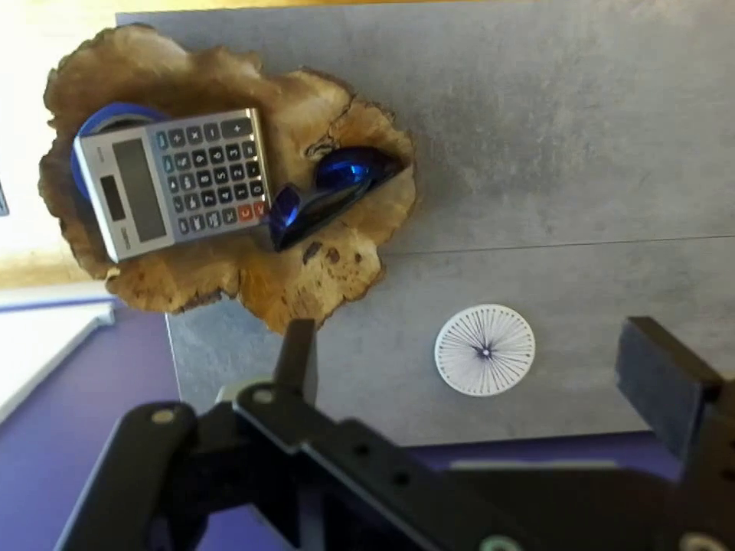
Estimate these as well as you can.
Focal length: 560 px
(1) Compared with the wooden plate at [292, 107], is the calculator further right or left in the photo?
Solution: left
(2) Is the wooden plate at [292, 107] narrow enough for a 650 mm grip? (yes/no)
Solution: yes
